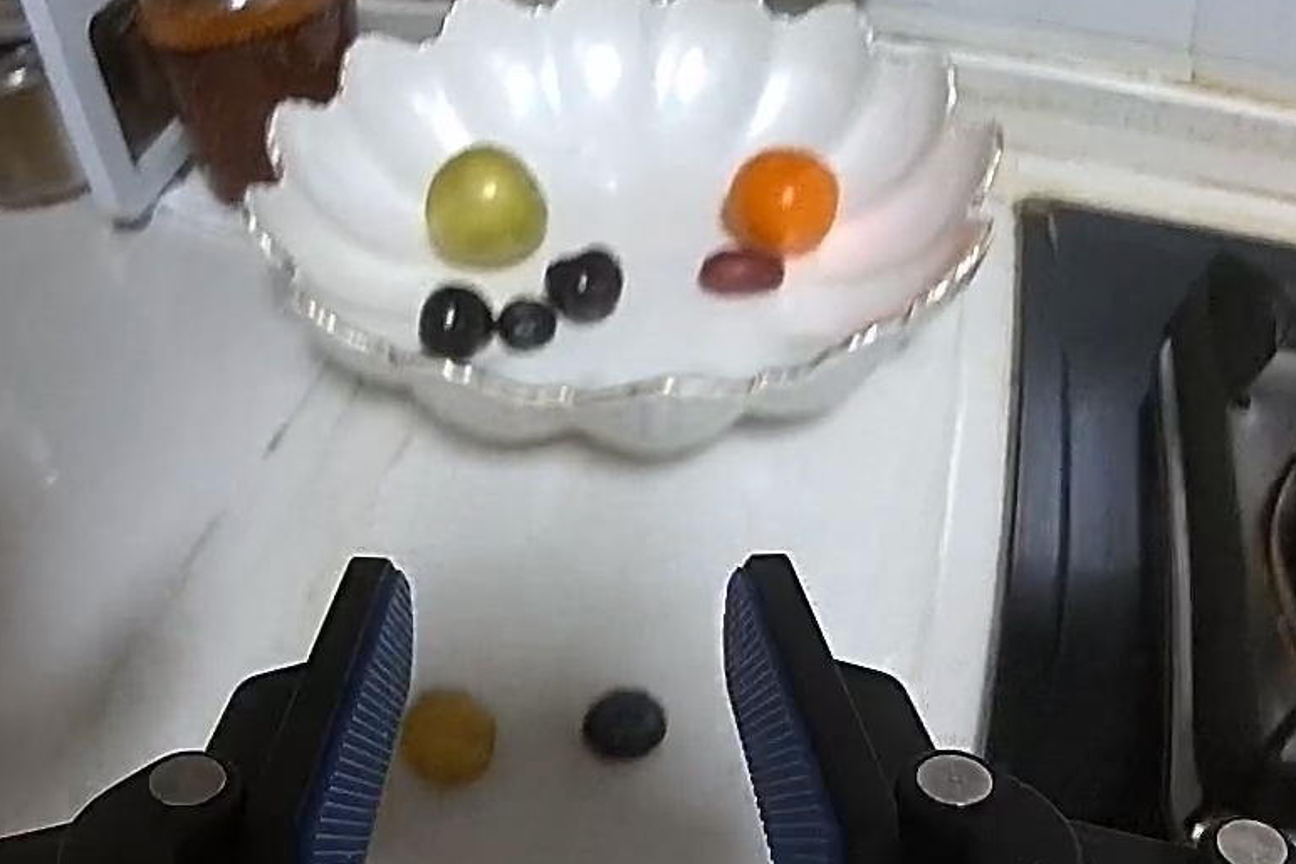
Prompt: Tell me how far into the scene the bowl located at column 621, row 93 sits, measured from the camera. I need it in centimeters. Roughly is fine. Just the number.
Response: 48

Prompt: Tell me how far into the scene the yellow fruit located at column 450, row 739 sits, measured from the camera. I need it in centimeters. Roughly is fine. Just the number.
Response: 25

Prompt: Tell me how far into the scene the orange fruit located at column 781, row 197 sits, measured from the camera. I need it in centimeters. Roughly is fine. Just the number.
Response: 39

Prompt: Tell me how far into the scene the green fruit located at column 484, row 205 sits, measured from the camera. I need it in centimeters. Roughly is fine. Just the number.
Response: 39

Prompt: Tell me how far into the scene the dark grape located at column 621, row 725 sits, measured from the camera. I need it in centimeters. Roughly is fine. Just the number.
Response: 26

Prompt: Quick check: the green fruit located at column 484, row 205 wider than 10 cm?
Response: No

